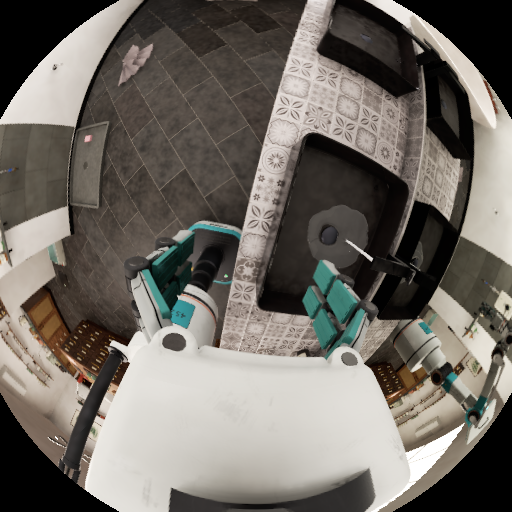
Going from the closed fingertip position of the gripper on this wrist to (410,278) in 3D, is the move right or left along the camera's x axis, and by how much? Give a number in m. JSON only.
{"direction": "right", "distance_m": 0.432}

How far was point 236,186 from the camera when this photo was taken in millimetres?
1277

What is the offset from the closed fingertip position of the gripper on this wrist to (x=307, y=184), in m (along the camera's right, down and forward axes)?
(0.162, -0.237, 0.348)

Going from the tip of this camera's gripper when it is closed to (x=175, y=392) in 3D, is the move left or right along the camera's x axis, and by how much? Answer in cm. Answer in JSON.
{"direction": "left", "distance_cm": 1.7}

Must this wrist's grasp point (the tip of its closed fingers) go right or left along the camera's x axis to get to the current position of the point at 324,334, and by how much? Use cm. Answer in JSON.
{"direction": "right", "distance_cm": 5.3}

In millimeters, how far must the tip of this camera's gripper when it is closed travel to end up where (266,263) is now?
362

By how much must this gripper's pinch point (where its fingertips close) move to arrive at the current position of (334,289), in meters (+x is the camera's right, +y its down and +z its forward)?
(0.059, 0.010, -0.030)

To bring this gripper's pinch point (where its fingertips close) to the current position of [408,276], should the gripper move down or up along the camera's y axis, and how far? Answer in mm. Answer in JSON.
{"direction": "down", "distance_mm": 49}

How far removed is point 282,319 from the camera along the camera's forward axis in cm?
75.6

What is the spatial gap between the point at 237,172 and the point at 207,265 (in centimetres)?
74.3

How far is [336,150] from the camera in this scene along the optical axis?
404 millimetres

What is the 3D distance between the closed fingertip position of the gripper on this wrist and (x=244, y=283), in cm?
53.2

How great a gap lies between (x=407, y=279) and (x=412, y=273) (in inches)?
1.77

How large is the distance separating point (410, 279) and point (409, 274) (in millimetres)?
59

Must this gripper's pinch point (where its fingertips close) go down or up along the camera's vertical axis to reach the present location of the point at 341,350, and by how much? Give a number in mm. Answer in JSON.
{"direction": "down", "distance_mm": 22}

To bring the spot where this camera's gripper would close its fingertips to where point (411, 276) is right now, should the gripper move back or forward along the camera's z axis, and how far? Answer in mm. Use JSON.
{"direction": "forward", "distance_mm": 199}

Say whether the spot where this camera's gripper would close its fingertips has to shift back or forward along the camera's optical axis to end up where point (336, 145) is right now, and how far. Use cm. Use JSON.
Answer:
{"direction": "forward", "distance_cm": 21.6}

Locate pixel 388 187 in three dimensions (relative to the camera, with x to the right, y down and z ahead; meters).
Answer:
(0.495, -0.256, 0.486)

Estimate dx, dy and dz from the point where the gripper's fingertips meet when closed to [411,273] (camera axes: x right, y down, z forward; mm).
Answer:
(478, 39, 236)

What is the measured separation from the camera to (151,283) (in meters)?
0.067
